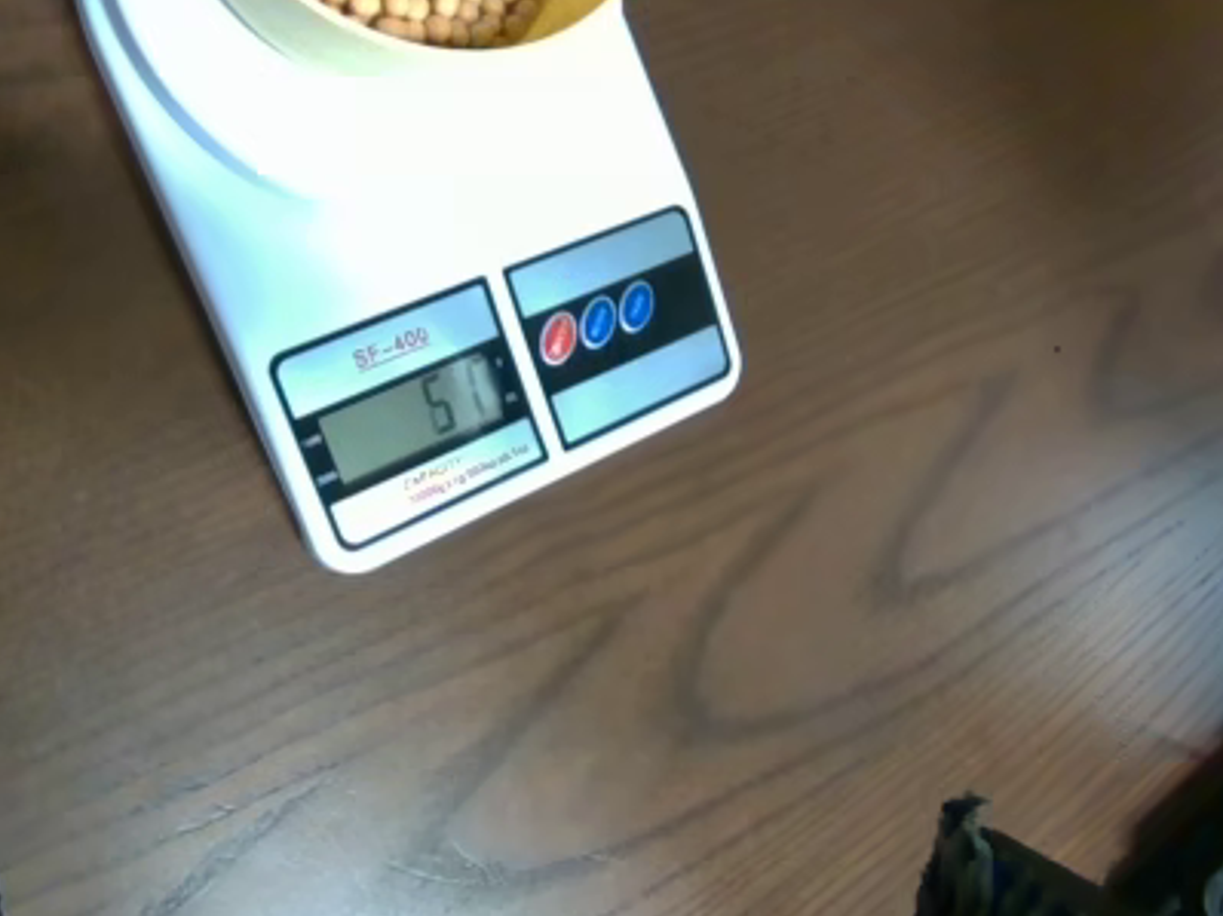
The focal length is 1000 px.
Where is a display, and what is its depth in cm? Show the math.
Location: (436, 408)
Opposite edges: (331, 449), (497, 384)
Size in the image = √((497 − 331)² + (449 − 384)²) = 178 px
Real size ≈ 5.1 cm
Distance from the camera = focal length × real size ÷ size in the image = 1000 × 5.1 ÷ 178 = 28.7 cm
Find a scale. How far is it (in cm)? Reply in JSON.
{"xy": [436, 225], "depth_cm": 27.1}
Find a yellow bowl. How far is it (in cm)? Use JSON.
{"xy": [308, 29], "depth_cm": 20.9}
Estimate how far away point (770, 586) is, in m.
0.337
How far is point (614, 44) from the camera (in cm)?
29.6
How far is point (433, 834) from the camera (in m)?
0.287
